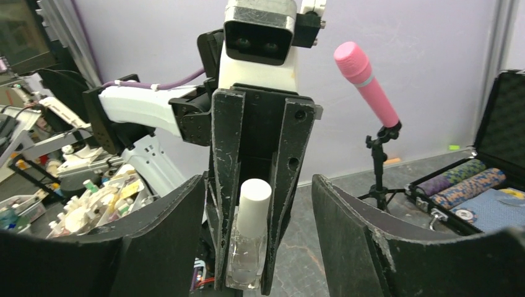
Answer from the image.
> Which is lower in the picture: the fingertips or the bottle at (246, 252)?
The bottle at (246, 252) is lower in the picture.
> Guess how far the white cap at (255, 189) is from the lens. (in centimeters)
It's roughly 13.7 centimetres from the lens.
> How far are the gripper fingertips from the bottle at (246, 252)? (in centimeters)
Estimated at 4.1 centimetres.
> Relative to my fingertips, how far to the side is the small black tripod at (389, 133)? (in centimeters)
24.9 centimetres to the right, roughly.
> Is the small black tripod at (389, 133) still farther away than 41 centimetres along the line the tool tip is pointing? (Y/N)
N
